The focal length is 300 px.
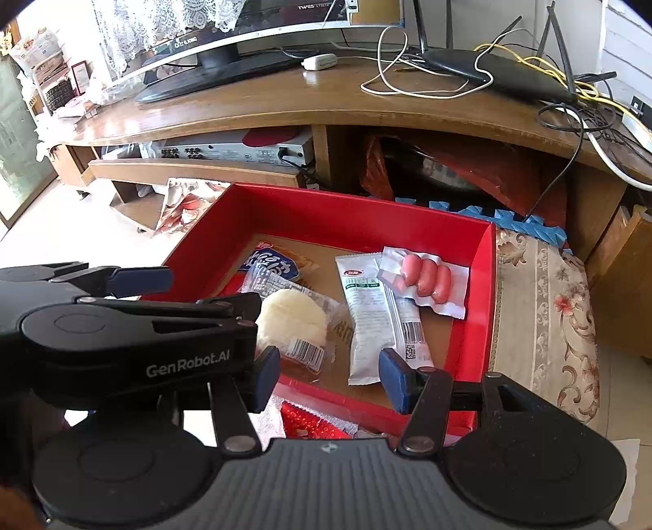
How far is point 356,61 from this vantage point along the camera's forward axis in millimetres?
438

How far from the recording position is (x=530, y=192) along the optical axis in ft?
1.144

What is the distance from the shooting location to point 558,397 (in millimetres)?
200

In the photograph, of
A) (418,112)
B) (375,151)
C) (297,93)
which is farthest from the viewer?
(375,151)

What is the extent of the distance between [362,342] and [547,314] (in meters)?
0.195

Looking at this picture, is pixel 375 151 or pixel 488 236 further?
pixel 375 151

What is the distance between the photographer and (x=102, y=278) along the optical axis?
140 mm

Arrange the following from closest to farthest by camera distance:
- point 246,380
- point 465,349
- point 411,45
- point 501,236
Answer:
point 246,380
point 465,349
point 501,236
point 411,45

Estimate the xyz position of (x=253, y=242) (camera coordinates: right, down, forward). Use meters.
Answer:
(-0.091, -0.049, 0.354)

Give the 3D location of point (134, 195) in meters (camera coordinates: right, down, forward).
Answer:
(-0.581, -0.263, 0.743)

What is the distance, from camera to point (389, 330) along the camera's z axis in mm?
240

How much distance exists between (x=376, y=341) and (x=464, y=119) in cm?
23.5

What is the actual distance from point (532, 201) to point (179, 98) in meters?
0.646

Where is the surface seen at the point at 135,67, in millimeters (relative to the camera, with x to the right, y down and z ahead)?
(-513, -572, 522)

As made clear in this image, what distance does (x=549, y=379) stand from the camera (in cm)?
21.2

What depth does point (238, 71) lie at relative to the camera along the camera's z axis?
1.495 feet

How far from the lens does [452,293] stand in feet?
0.895

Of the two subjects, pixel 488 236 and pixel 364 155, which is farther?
pixel 364 155

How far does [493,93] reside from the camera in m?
0.301

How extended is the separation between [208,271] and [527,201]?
0.418 metres

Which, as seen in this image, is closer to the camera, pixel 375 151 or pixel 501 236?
pixel 501 236

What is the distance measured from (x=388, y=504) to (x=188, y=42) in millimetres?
755

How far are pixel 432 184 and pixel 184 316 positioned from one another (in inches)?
16.09
